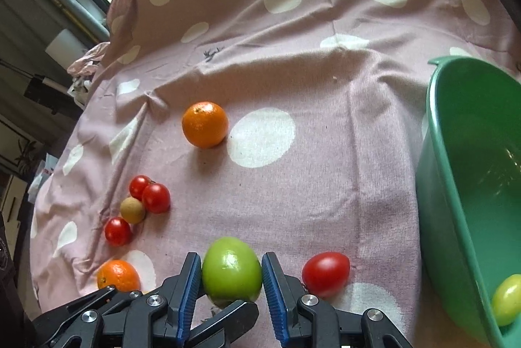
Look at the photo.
Operator: the orange @ (204, 122) how wide
Reply in plain English.
Robot: Edge to edge, the orange @ (204, 122) spans 0.044 m.
Operator: Camera-to-spotted cloth range? Reply in plain English.
Robot: The distance between the lens and the spotted cloth is 0.325 m.
